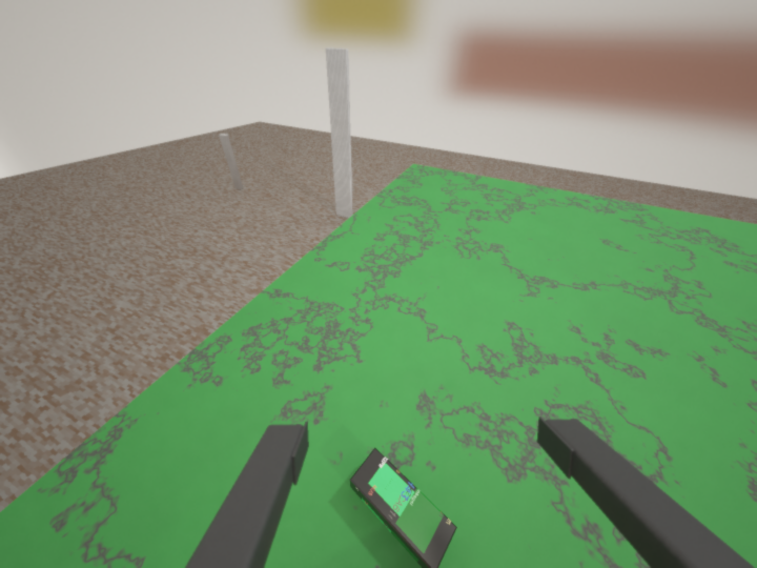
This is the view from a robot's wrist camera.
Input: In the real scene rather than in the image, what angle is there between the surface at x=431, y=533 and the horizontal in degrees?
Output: 0°
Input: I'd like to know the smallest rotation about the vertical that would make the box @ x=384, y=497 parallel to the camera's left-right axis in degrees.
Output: 40°
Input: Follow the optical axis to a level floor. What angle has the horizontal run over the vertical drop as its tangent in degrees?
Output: 49°
